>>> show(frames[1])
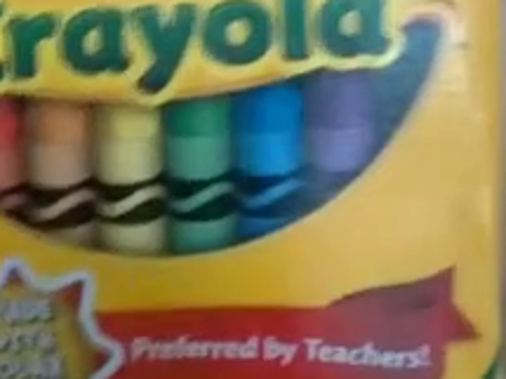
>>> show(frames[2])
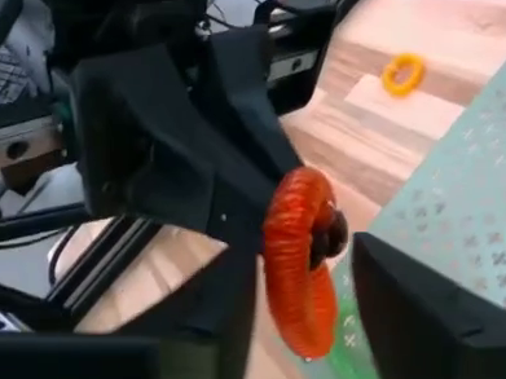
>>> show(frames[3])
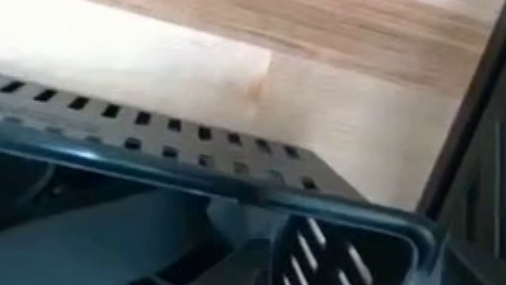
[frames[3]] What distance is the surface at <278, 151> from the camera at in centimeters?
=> It's 13.9 cm away.
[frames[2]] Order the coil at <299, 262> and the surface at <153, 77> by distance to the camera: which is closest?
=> The coil at <299, 262> is closer.
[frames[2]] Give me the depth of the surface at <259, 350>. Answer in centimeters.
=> It's 40.6 cm away.
